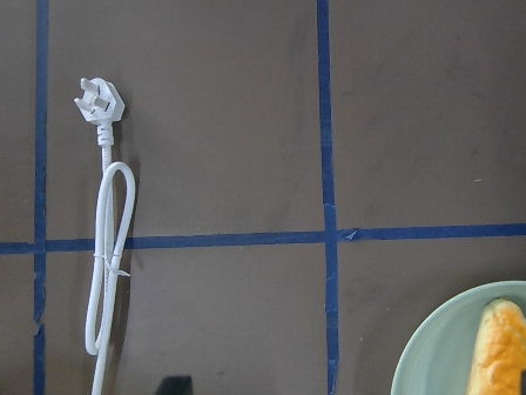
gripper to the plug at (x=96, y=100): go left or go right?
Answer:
The answer is left.
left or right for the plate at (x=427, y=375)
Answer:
Right, no doubt.
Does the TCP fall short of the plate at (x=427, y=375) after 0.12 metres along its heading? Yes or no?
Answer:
yes
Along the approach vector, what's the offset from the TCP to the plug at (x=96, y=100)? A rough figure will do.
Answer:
The plug at (x=96, y=100) is 29 centimetres ahead.
